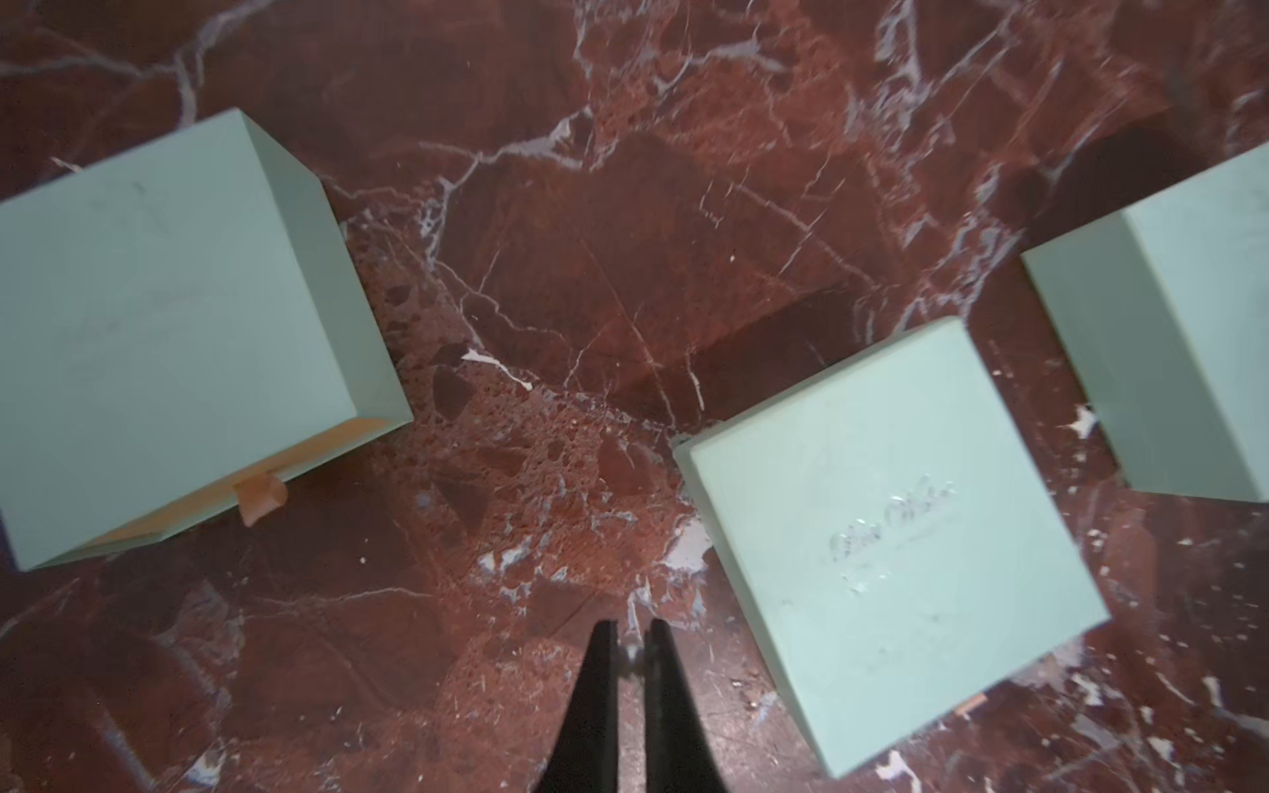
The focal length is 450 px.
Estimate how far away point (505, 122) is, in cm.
16.8
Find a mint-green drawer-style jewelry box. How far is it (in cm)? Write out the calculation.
Pixel: (1152, 285)
Edges: (1146, 198), (1146, 490)
Size in pixels = 490 - 198 = 292 px
True size: about 9.6 cm
Distance = focal length * true size / size in pixels = 450 * 9.6 / 292 = 14.8 cm
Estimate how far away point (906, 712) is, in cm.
12.2
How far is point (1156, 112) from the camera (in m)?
0.181
